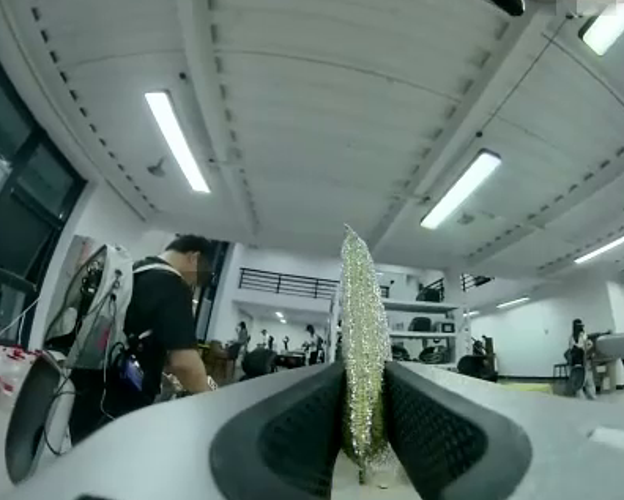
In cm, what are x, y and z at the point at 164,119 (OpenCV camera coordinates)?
(-125.2, -104.0, 175.2)

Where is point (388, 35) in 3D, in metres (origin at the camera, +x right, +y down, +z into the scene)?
(0.428, -1.439, 1.203)

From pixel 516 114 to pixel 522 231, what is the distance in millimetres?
2149

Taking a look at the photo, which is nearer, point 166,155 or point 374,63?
point 374,63

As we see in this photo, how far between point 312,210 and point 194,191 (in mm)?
1757

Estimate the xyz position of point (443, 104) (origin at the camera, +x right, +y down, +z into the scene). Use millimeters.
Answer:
(1007, -1193, 1539)

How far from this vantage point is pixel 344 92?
5.532 feet

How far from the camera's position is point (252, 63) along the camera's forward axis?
1601 mm

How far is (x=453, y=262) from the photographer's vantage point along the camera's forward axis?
12.994ft

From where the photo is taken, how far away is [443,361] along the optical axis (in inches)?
112.93

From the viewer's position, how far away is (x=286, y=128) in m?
2.15

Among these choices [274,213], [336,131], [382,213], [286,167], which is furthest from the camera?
[274,213]

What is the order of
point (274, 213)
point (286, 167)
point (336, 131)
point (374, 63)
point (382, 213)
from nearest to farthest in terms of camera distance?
point (374, 63)
point (336, 131)
point (286, 167)
point (382, 213)
point (274, 213)

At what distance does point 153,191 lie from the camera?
3.58 meters

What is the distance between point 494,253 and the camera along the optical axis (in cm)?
327.9

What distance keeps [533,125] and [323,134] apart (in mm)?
1958

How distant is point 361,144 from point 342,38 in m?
0.99

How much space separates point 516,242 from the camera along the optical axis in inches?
110.48

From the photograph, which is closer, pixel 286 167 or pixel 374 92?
pixel 374 92

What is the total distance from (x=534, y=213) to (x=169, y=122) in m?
4.34

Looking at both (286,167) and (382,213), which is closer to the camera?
(286,167)

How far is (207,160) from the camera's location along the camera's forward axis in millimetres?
2733

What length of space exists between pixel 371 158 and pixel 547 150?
1853 millimetres
